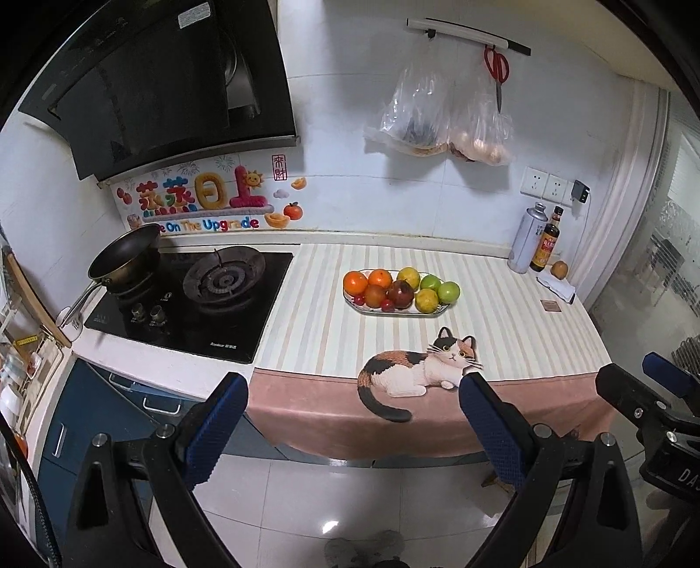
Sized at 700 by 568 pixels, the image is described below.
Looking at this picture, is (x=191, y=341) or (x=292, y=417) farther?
(x=191, y=341)

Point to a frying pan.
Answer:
[125,258]

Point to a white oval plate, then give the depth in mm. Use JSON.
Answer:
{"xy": [440, 309], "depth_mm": 631}

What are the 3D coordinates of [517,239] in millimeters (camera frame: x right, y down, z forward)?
(540, -186, 741)

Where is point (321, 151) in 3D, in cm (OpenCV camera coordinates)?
(-8.4, -39.8, 65.7)

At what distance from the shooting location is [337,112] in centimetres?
57.3

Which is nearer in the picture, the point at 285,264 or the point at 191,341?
the point at 191,341

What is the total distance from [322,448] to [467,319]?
47.6cm

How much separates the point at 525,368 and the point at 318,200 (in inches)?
28.70

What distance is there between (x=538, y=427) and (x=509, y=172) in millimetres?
810

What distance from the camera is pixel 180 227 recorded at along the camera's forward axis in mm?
842

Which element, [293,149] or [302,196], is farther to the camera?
[302,196]

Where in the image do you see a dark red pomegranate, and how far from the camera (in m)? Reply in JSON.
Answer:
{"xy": [400, 293], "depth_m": 0.607}

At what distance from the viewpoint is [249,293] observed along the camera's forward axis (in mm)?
687

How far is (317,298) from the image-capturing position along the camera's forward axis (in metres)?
0.685

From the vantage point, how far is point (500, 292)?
711 millimetres

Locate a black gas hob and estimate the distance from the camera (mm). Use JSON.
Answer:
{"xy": [193, 302], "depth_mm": 599}

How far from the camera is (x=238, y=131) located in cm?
53.6

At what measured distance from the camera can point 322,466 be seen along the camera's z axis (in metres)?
1.013

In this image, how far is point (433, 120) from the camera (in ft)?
1.610

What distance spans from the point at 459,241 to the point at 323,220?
0.445 m
